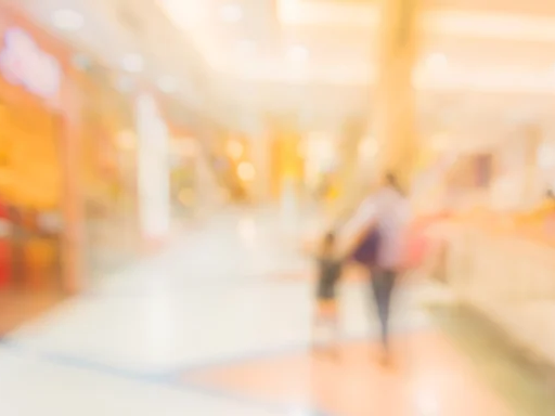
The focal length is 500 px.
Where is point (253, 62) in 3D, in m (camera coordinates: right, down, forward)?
(-0.17, -1.01, 3.48)

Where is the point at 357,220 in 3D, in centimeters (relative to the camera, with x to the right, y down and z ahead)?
(43, 7, 275)

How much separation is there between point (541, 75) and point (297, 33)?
1.31 metres

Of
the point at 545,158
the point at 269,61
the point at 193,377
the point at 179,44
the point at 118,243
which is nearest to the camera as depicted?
the point at 545,158

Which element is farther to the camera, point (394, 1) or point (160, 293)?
point (160, 293)

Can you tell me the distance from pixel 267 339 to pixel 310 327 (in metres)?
0.31

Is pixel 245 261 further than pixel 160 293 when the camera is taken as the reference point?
Yes

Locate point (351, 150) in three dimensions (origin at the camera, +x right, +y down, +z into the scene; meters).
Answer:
(0.41, -0.32, 2.80)

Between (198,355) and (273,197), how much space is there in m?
1.09

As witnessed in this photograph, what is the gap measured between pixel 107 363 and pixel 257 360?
2.85ft

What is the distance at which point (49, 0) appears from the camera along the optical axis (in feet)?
10.2

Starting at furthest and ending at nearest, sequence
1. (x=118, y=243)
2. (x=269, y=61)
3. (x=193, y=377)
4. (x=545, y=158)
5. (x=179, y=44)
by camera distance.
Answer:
(x=118, y=243)
(x=179, y=44)
(x=269, y=61)
(x=193, y=377)
(x=545, y=158)

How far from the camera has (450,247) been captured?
2.96 meters

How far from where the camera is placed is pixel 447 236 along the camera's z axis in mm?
2925

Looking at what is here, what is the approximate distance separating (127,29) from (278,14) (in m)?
1.27

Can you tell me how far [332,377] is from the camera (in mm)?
2698

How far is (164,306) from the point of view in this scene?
4.07 metres

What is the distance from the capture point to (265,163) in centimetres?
338

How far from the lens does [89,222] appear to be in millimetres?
4616

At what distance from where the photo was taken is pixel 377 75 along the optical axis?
9.09 feet

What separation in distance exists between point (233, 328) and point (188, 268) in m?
1.86

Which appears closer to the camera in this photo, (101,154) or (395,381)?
(395,381)

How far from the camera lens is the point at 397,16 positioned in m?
2.63
